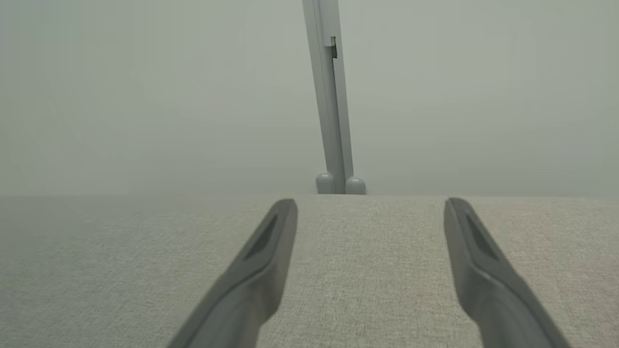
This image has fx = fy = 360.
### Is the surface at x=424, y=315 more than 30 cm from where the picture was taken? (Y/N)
N.

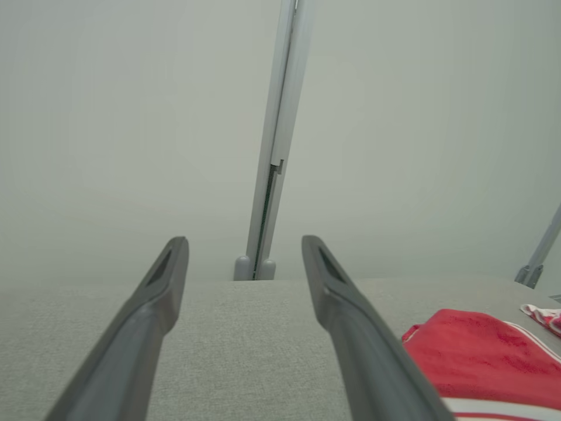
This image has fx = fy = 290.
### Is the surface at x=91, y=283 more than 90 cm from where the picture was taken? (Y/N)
N.

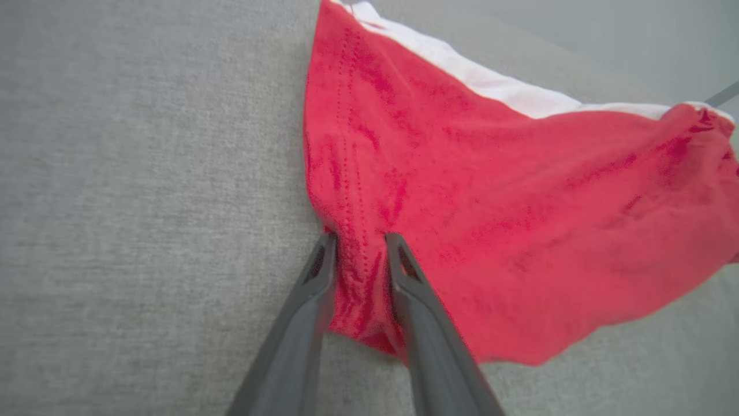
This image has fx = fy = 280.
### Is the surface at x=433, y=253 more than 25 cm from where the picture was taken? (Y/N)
N.

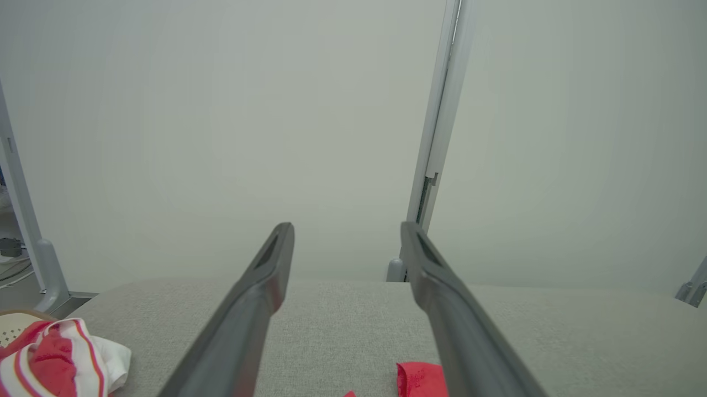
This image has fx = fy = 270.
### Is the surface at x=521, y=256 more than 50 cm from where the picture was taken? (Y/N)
Y.

